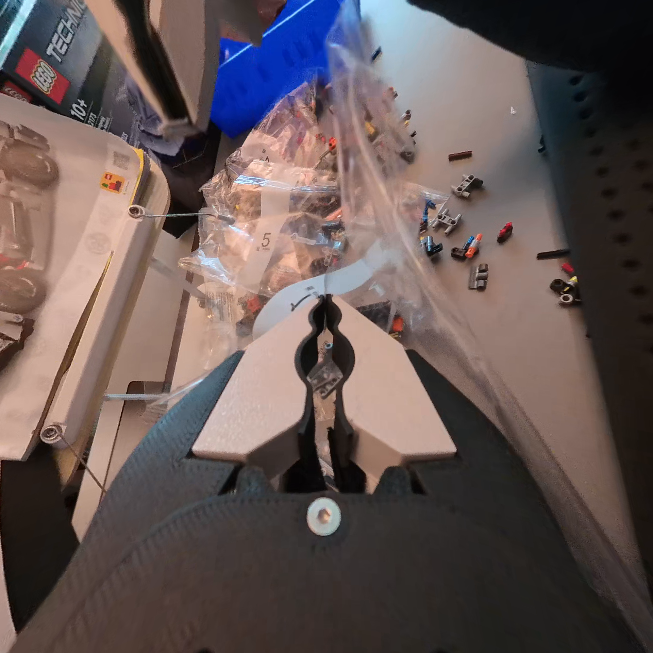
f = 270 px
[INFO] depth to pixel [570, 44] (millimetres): 199
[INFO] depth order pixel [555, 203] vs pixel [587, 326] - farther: pixel [555, 203]
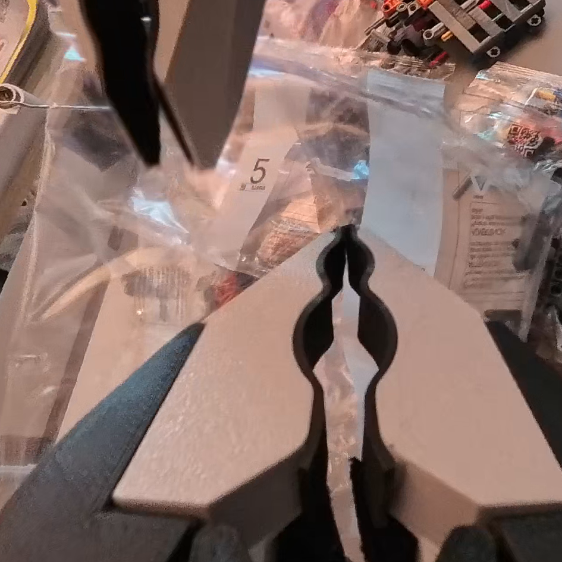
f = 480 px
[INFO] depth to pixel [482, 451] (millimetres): 66
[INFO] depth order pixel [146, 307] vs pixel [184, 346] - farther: pixel [146, 307]
